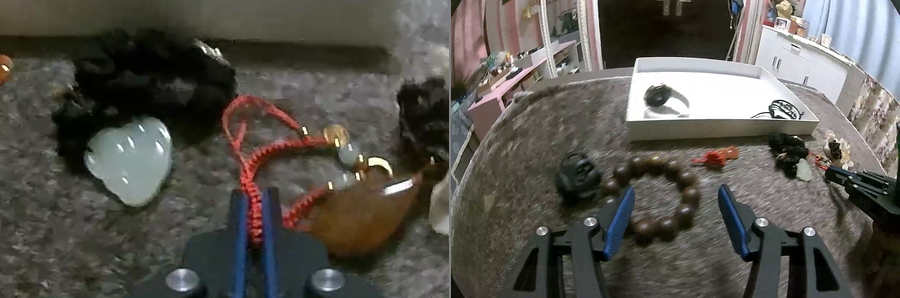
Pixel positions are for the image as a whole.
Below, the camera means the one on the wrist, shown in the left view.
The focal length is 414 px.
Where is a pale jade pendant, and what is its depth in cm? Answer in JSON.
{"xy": [130, 159], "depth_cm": 14.9}
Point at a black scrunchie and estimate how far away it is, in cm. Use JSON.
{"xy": [151, 75], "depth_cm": 16.6}
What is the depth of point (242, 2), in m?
0.181
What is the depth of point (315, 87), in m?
0.178
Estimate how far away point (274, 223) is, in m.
0.106
